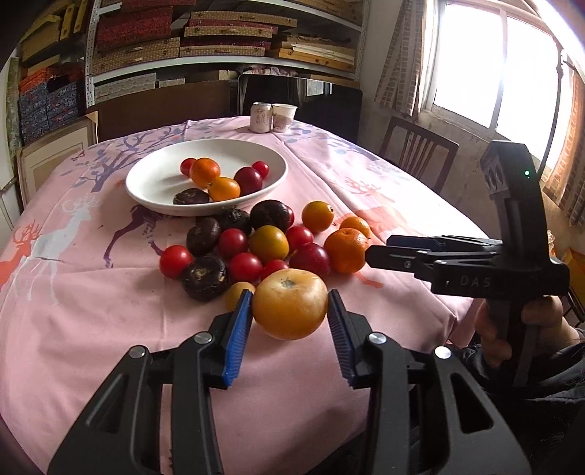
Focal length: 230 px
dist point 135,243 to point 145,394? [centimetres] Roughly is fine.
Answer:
The straight-line distance between point 135,243 and point 145,394 is 22 centimeters.
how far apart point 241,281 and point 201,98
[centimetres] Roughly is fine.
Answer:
Measured in 3D, the distance from point 241,281 to point 201,98 is 132 centimeters.
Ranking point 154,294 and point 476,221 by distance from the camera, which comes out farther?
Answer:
Of point 154,294 and point 476,221, the more remote from the camera is point 476,221.
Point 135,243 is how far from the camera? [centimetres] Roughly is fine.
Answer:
From the lens, point 135,243 is about 22 centimeters away.
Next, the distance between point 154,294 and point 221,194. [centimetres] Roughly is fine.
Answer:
Taking depth into account, point 154,294 and point 221,194 are 14 centimeters apart.
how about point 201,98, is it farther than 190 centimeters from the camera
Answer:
No.
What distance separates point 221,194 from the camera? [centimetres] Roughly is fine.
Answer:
The distance from the camera to point 221,194 is 26 centimeters.
